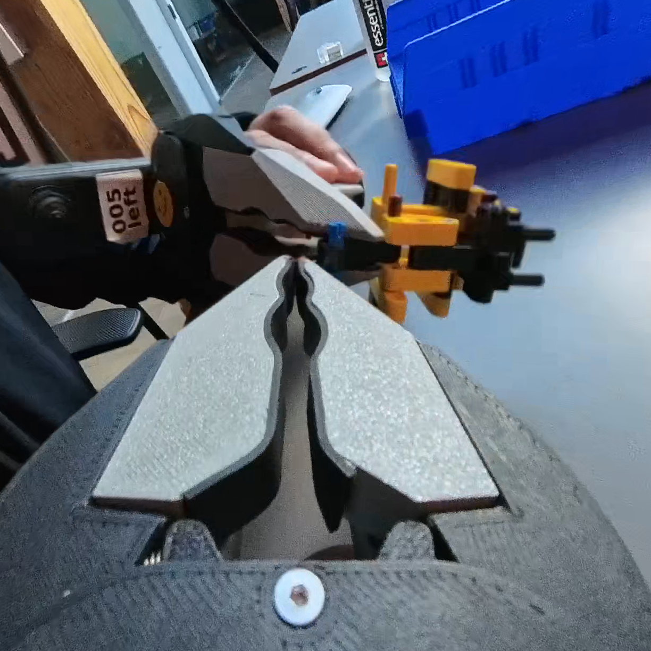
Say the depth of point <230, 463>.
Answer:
6.9 cm.
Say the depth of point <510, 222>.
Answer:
14.3 cm.
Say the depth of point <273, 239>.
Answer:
19.2 cm.
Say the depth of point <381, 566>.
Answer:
5.5 cm.
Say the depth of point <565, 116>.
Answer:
36.4 cm.
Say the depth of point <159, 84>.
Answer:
427.6 cm.
